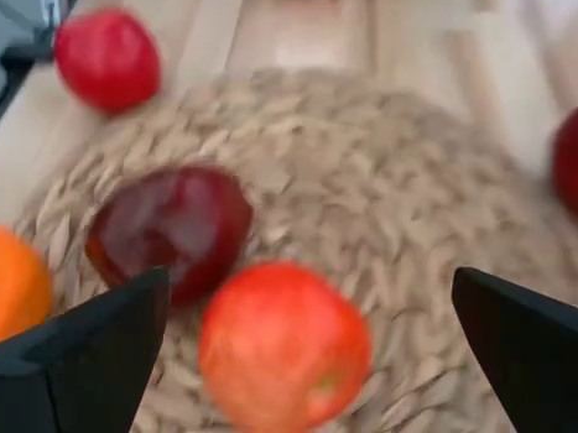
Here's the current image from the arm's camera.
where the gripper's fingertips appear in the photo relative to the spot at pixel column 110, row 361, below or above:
Above
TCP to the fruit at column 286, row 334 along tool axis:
30 mm
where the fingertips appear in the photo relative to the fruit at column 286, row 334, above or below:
Above
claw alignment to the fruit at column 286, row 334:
Left 8 mm and down 41 mm
